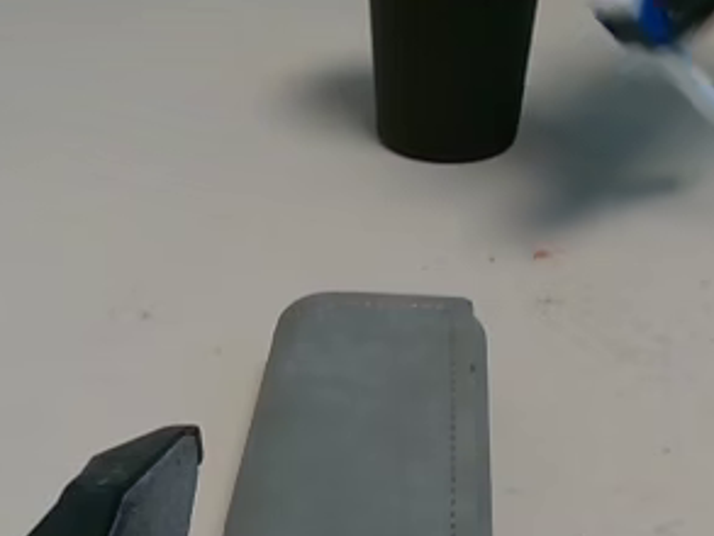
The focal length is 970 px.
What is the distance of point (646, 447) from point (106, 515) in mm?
185

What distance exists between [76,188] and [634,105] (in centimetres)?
24.5

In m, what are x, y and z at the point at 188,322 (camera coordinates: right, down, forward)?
(-0.052, 0.017, 0.297)

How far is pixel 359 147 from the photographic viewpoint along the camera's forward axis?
1.325 feet

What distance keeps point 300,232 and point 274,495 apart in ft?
0.514

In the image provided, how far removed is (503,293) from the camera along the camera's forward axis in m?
0.309

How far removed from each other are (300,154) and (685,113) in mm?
174

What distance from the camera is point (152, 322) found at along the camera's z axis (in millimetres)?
298

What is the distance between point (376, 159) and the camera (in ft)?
1.295

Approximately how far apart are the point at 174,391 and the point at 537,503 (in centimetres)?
10.6

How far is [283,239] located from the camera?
13.39 inches

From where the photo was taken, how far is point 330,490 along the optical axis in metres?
0.200

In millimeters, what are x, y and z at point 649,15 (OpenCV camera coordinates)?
(85, -73, 283)

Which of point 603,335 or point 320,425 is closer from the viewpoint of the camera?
point 320,425

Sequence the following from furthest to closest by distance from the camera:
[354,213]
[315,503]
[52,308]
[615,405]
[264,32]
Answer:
[264,32], [354,213], [52,308], [615,405], [315,503]

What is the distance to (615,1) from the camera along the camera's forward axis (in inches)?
11.24

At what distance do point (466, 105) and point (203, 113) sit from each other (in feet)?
0.415

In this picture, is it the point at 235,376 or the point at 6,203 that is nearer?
the point at 235,376

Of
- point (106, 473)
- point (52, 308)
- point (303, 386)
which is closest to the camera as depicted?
point (106, 473)

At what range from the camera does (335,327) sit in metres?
0.249

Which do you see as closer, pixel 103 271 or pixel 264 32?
pixel 103 271

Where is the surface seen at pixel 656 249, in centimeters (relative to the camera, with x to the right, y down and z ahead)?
(10.4, -0.6, 33.1)

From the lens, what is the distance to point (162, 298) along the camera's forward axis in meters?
0.309
